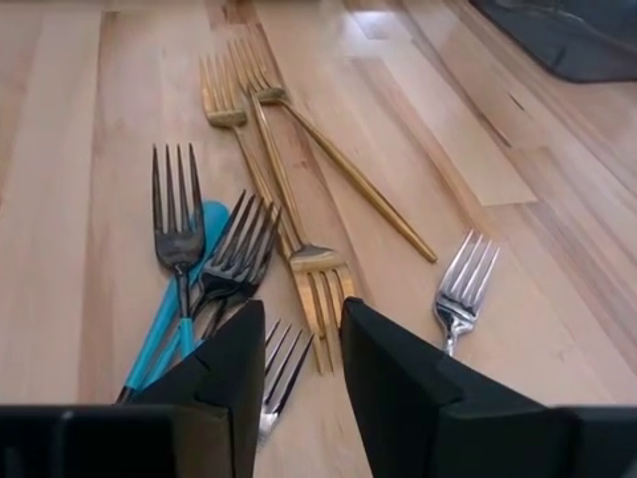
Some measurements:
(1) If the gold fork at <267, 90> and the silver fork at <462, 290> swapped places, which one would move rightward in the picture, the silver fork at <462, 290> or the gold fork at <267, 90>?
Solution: the gold fork
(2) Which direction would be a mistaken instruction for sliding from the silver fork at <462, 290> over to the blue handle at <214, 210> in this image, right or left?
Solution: right
